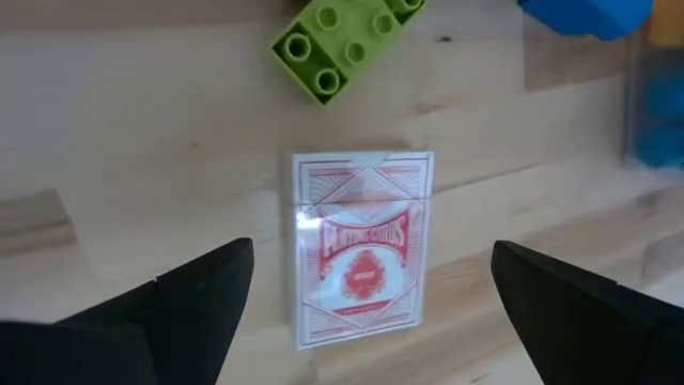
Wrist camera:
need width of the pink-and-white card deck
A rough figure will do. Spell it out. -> seventy-three millimetres
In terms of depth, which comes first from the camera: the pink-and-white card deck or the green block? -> the green block
